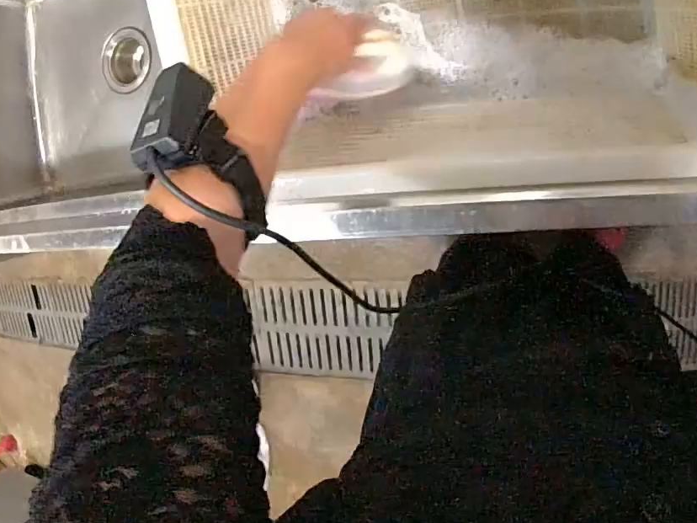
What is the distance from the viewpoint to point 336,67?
446mm

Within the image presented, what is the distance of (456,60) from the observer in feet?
1.756

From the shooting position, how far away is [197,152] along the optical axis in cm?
28.4

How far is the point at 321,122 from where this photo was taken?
58.9 cm

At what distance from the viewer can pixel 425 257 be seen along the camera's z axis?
1.337 meters

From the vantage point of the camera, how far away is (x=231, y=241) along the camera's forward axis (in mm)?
303

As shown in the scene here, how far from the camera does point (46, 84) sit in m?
0.864

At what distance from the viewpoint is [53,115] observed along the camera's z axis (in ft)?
2.892

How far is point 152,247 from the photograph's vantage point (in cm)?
25.4

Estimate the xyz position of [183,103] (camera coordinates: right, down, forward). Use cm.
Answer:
(-9.4, -9.1, 27.9)
